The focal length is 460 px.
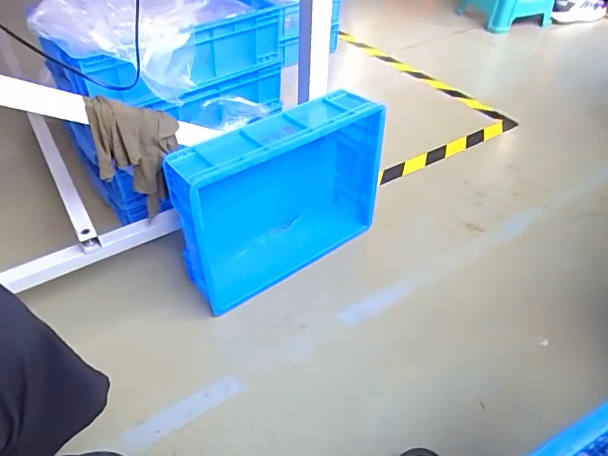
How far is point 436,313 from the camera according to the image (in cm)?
87.5

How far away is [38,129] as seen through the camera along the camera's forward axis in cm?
102.2

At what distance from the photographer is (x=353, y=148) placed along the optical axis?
3.117ft

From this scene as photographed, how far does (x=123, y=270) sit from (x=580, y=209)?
102.2cm

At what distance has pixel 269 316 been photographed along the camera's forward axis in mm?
851

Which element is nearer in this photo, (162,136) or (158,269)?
(162,136)

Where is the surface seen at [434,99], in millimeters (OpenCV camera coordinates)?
(392, -387, 1424)

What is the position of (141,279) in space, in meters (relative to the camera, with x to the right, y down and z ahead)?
(-0.311, 0.099, 0.868)

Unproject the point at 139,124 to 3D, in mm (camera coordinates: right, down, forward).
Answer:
(-256, -162, 707)

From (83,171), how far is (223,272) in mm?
424

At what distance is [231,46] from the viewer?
0.870 metres

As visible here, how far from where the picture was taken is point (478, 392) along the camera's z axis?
2.542 feet

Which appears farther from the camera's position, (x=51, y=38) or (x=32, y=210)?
(x=32, y=210)

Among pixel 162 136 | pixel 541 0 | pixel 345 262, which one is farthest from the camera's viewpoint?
pixel 541 0

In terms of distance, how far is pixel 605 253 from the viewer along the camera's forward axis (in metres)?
1.051

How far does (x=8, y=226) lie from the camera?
137.5cm

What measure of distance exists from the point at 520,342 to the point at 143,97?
0.790m

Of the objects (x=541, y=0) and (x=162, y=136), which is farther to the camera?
(x=541, y=0)

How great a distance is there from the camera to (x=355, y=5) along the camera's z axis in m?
2.512

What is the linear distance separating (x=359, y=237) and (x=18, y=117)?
108.4cm

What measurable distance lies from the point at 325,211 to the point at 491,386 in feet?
1.528

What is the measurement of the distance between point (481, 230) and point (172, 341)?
0.703 metres

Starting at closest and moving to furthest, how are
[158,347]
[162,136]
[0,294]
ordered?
1. [0,294]
2. [162,136]
3. [158,347]
